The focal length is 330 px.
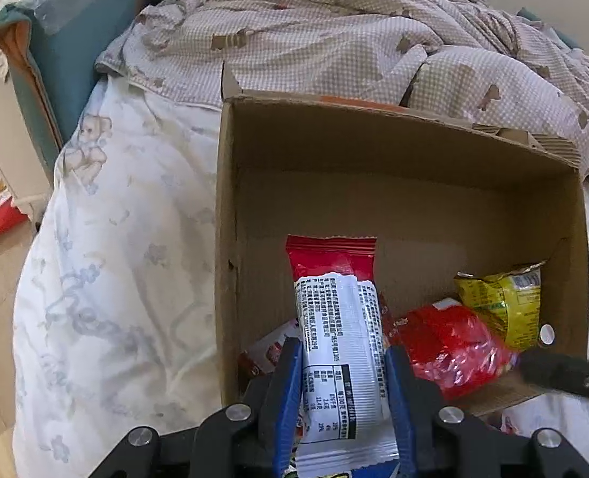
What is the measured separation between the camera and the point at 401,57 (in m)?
0.428

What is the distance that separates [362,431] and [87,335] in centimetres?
24.2

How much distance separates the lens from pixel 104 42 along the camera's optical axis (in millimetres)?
440

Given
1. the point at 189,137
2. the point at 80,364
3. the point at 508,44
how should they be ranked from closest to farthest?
the point at 80,364 → the point at 189,137 → the point at 508,44

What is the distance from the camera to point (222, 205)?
6.44 inches

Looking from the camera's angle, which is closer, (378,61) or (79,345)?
(79,345)

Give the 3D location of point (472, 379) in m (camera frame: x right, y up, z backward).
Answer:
(0.112, -0.089, -0.175)

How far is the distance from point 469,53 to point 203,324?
0.497m

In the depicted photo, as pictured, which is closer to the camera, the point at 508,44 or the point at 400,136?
the point at 400,136

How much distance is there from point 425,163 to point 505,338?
15.9cm

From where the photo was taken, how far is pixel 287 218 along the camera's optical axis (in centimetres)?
26.3

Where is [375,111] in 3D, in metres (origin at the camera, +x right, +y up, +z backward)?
(0.043, 0.073, -0.173)

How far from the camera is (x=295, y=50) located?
45.3 centimetres

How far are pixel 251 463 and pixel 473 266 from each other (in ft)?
0.915

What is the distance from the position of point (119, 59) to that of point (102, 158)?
23.9 centimetres

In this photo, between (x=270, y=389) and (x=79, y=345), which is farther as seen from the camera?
(x=79, y=345)

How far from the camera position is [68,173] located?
340mm

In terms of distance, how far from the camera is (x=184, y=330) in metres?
0.253

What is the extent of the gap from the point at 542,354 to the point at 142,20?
778 mm

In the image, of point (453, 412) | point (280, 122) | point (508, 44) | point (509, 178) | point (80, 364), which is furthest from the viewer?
point (508, 44)

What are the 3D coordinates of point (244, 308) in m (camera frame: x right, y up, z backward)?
(-0.039, -0.052, -0.246)

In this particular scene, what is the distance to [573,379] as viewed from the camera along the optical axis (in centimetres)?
9.4

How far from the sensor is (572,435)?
0.204m
